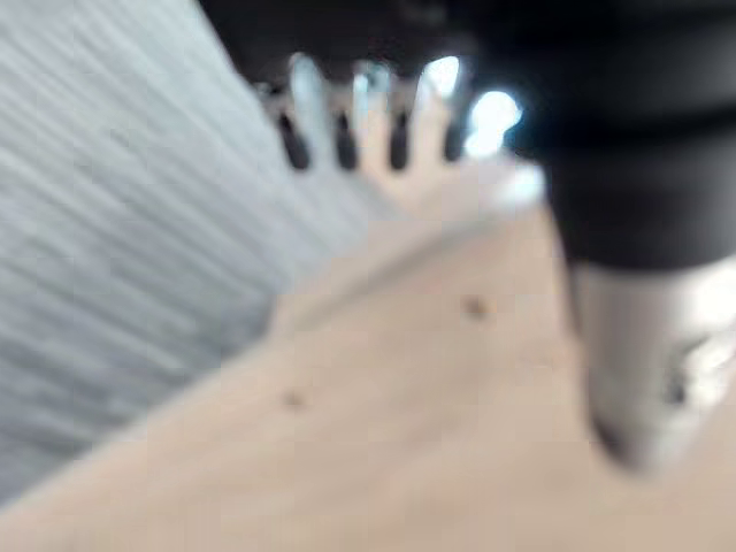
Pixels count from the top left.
point (510, 77) range from camera	65 mm.
distance from camera to point (445, 142)	139 mm.
camera range to point (679, 132)	61 mm.
distance from camera to point (213, 23)	83 mm.
farther item, point (593, 152) vs point (656, 404)	Point (656, 404).
point (538, 142) z distance from camera	72 mm.
